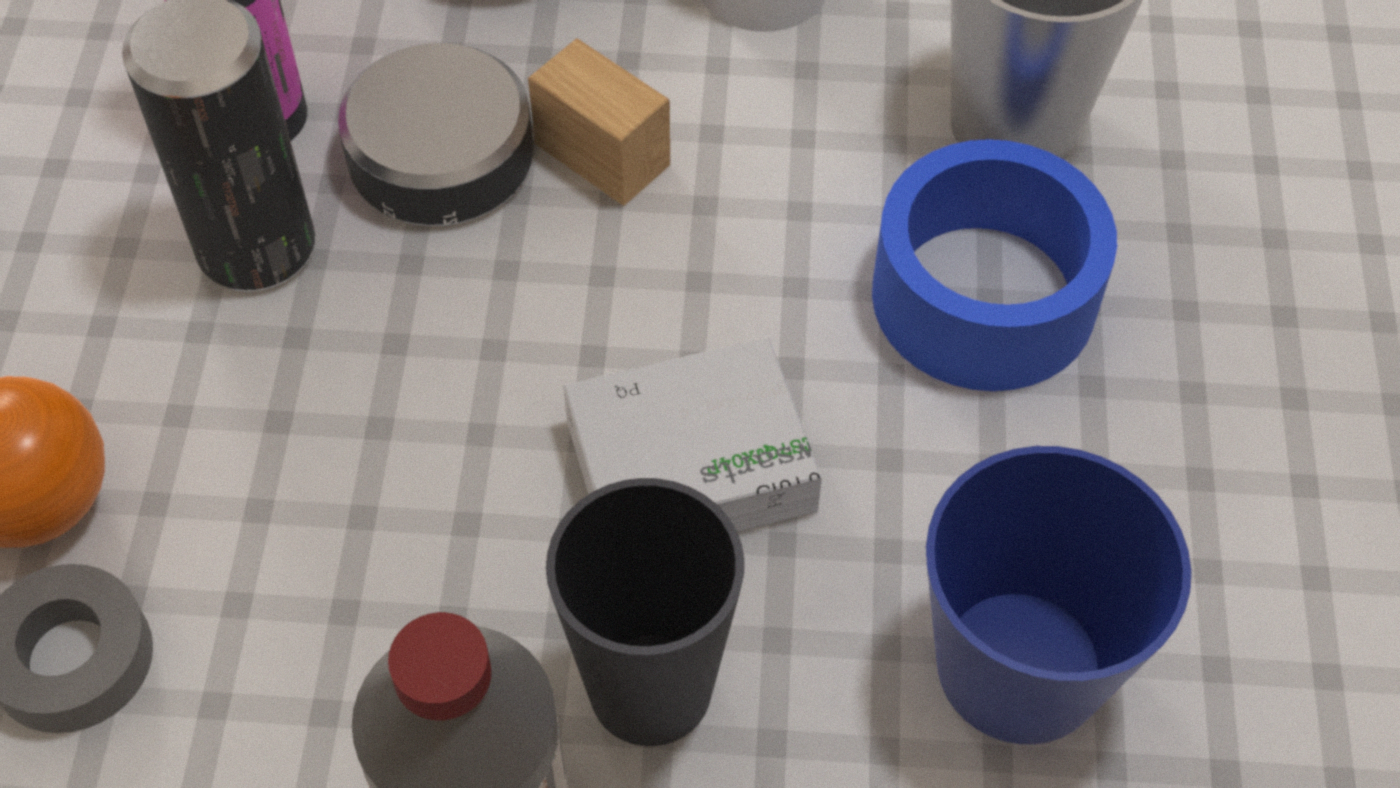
Let me know the depth of the can seen at 436,134. (in centimetres) Answer in JSON. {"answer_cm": 82.5}
Could you work out the distance between the block seen at 600,121 and the can seen at 436,134, in centimetres? Answer in JSON. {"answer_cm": 7.3}
How far off is the block seen at 600,121 from whoever took this picture, in centimetres? Answer in JSON. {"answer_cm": 81.5}
How far is the surface at 60,582 away from the box seen at 701,432, in centimetres? Answer in JSON. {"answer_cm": 25.5}
Let me know the depth of the box seen at 701,432. (in centimetres) Answer in JSON. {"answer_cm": 75.0}
Camera-to-surface at 569,642 range, in centimetres? Answer in JSON. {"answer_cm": 65.1}
Of the surface at 815,176 and the surface at 94,681, which has the smaller depth? Answer in JSON. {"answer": "surface at 94,681"}
If I'm looking through this camera, how far away is the surface at 77,541, in centimetres? Answer in JSON. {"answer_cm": 75.5}
